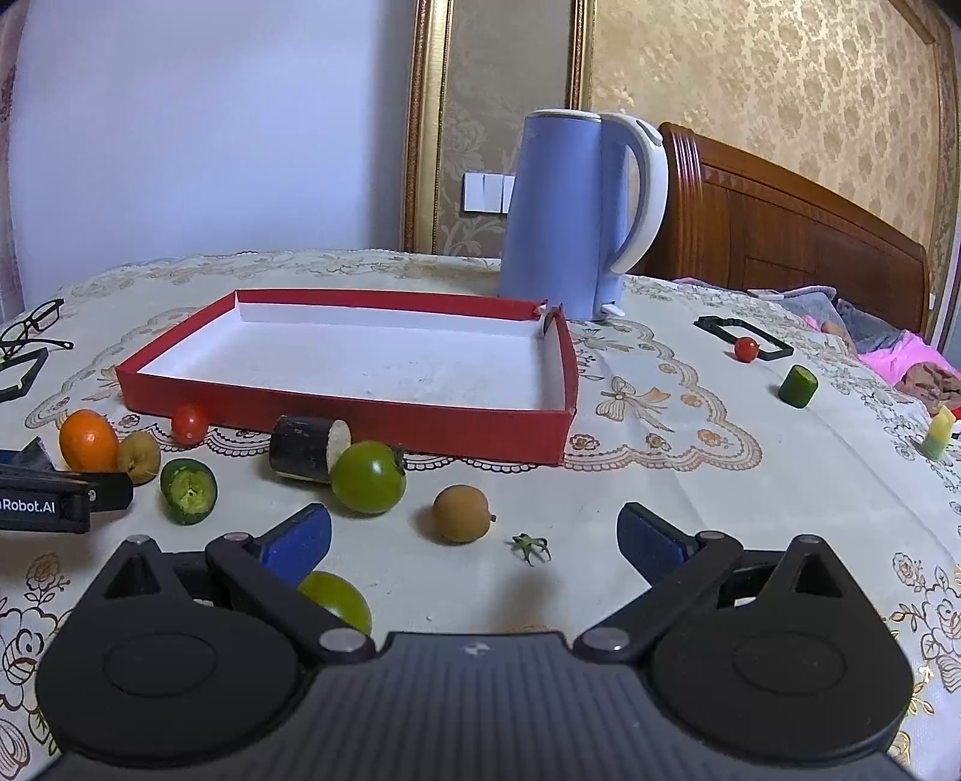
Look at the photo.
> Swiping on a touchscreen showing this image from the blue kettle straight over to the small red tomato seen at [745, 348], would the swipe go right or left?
right
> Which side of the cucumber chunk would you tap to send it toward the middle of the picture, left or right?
right
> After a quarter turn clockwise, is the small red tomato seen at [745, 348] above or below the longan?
below
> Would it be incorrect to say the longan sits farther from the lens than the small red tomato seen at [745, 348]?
yes
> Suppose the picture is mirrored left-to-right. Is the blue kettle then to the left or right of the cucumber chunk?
right
